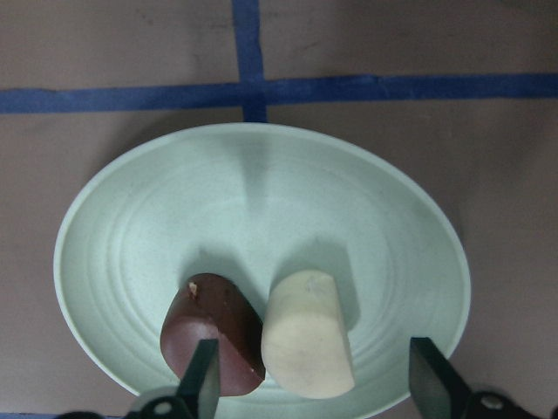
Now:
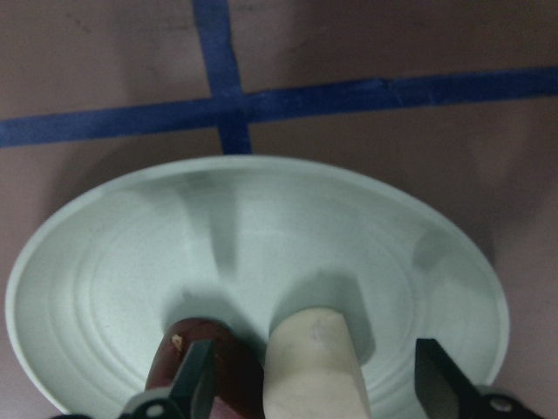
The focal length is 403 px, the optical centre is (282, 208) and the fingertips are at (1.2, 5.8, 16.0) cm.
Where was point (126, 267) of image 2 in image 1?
[155, 223]
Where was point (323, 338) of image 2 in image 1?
[315, 290]
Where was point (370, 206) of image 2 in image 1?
[360, 179]
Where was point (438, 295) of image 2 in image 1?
[414, 266]
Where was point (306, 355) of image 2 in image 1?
[300, 303]
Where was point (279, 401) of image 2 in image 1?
[275, 342]
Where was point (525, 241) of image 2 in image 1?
[488, 222]
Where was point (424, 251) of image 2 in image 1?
[404, 224]
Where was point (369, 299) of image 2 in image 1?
[356, 267]
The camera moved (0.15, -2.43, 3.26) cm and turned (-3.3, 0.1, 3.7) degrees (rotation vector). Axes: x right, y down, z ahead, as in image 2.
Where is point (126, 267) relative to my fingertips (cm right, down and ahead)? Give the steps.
Match in image 1: (155, 223)
Lens distortion: small
Without the rotation = (155, 223) rotated by (3.3, -0.1, -3.7) degrees = (155, 208)
Shift in y = 208 − 267 = -59 px
Pixels from centre = 208 − 208 = 0 px
Depth = (focal length × move down − pixels from centre × move ahead) / shift = (403 × (-2.43) − 0 × 3.26) / (-59) = (-979.29 − 0) / (-59) = -979.29 / (-59) = 16.6 cm
Right of the camera = (x − centre x) × depth / focal length = (126 − 282) × 16.6 / 403 = -6.4 cm
Down from the camera = (y − centre y) × depth / focal length = (267 − 208) × 16.6 / 403 = 2.4 cm
From the fingertips = (right, down, depth) − fingertips = (-6.4, 2.4, 16.6) − (1.2, 5.8, 16.0) = (-7.6, -3.4, 0.6) cm
Between the fingers? no
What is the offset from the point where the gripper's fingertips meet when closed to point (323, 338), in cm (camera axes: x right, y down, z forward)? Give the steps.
Match in image 1: (315, 290)
Lens distortion: small
Without the rotation = (315, 290) rotated by (3.3, -0.1, -3.7) degrees = (318, 264)
Shift in y = 264 − 338 = -74 px
Pixels from centre = 264 − 208 = 56 px
Depth = (focal length × move down − pixels from centre × move ahead) / shift = (403 × (-2.43) − 56 × 3.26) / (-74) = (-979.29 − 182.56) / (-74) = -1161.85 / (-74) = 15.7 cm
Right of the camera = (x − centre x) × depth / focal length = (323 − 282) × 15.7 / 403 = 1.6 cm
Down from the camera = (y − centre y) × depth / focal length = (338 − 208) × 15.7 / 403 = 5.1 cm
From the fingertips = (right, down, depth) − fingertips = (1.6, 5.1, 15.7) − (1.2, 5.8, 16.0) = (0.4, -0.7, -0.3) cm
Between the fingers? yes
